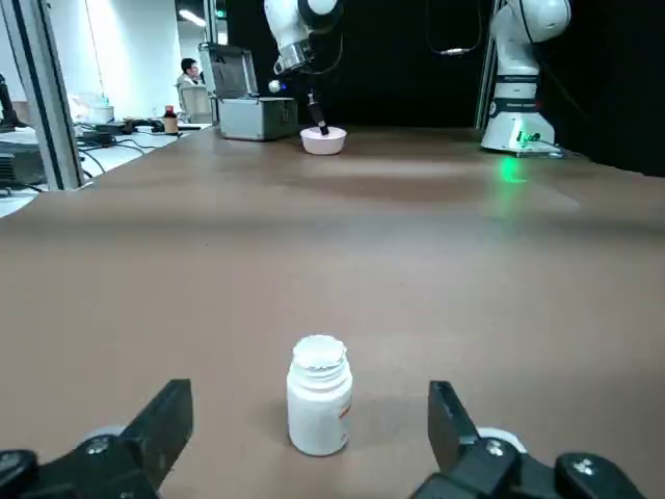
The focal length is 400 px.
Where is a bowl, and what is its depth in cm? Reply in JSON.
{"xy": [317, 145], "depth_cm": 104.9}
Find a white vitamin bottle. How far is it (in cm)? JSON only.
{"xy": [319, 379], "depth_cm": 19.4}
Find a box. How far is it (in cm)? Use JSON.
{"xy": [250, 116], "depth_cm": 123.8}
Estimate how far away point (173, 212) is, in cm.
57.8
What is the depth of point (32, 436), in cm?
21.6
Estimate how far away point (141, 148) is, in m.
1.123
